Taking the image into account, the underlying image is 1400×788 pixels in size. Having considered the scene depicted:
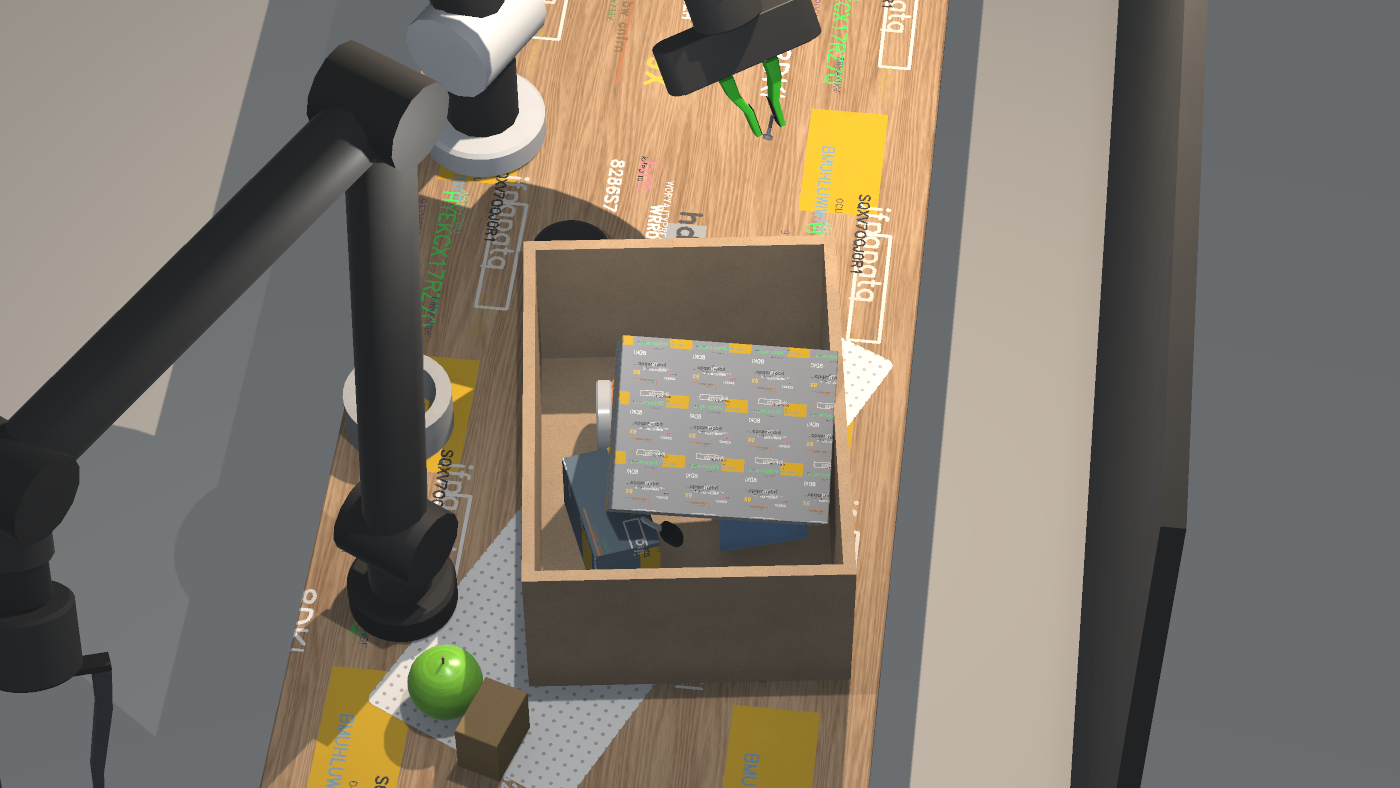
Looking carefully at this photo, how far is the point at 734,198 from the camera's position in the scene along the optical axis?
373.3 centimetres

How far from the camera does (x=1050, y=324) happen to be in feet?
14.72

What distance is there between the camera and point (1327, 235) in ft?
15.02

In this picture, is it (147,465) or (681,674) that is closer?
(681,674)

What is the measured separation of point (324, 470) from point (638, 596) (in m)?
1.17

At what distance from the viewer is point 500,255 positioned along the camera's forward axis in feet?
12.09

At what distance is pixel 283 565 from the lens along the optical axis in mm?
4263

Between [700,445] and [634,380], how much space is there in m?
0.09

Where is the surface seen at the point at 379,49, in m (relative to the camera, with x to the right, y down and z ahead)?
(-0.425, -0.456, 4.779)

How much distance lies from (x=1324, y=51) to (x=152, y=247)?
1.56 meters

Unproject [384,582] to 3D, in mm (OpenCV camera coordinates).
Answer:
(-293, 175, 3353)

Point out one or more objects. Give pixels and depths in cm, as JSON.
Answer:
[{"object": "key", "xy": [667, 531], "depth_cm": 338.4}]

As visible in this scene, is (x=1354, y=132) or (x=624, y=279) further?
(x=1354, y=132)

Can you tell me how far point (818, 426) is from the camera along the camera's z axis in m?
3.35

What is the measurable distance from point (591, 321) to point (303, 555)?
0.85 metres

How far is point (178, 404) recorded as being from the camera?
4.41 m

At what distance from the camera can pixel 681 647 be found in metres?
3.32

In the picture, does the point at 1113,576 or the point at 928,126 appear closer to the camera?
the point at 1113,576
